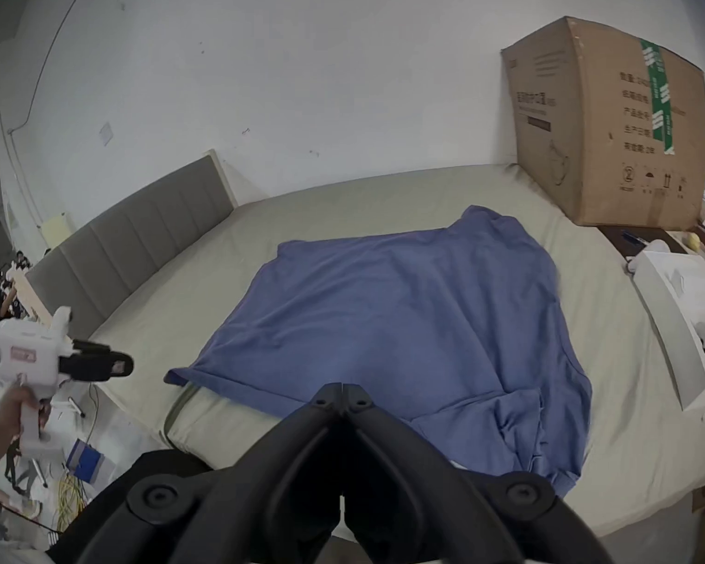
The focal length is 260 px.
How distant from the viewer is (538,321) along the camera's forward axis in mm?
320

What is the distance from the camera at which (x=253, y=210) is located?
120.6 cm

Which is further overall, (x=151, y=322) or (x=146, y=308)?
(x=146, y=308)

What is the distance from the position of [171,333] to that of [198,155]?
1281mm

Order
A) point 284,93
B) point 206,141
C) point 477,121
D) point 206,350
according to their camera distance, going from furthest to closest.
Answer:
point 206,141 > point 284,93 > point 477,121 > point 206,350

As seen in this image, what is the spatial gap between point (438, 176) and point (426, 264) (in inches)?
24.91

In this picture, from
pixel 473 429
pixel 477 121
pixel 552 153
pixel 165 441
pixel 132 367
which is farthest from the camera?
pixel 477 121

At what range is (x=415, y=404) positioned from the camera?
29.3cm

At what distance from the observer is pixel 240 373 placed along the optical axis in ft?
1.263

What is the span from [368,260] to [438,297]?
197mm

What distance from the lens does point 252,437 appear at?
0.969 feet

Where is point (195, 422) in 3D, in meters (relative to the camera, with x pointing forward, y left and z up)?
(0.325, 0.241, -0.222)

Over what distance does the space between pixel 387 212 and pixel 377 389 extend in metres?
0.565

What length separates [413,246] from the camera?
0.574 m

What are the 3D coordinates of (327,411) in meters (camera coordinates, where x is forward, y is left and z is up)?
(0.086, 0.009, -0.046)

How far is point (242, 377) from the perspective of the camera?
379 millimetres

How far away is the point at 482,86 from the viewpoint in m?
0.795

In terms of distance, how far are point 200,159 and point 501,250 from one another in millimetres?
1436

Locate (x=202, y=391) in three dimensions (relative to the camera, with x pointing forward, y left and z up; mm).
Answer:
(373, 250, -188)

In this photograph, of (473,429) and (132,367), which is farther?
(132,367)

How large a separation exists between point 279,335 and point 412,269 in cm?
27.7

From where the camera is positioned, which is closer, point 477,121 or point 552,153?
point 552,153

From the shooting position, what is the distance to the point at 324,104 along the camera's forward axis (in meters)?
1.011
